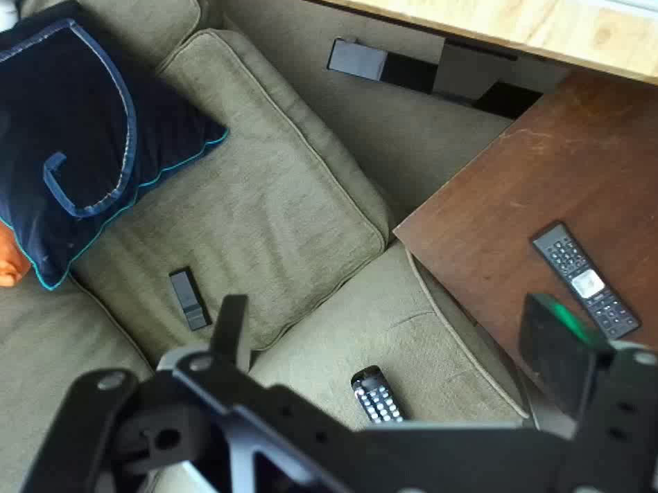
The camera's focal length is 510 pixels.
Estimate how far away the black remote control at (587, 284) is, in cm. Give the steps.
Physical size ≈ 19.2 cm
Endpoints: (545, 230), (626, 333)
Size in pixels = sqrt((626 - 545)^2 + (333 - 230)^2) = 131 px
Distance = focal length * physical size / size in pixels = 510 * 19.2 / 131 = 74.7 cm
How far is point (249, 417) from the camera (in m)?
0.090
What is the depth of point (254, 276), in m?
1.042
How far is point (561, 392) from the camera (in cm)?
13.6
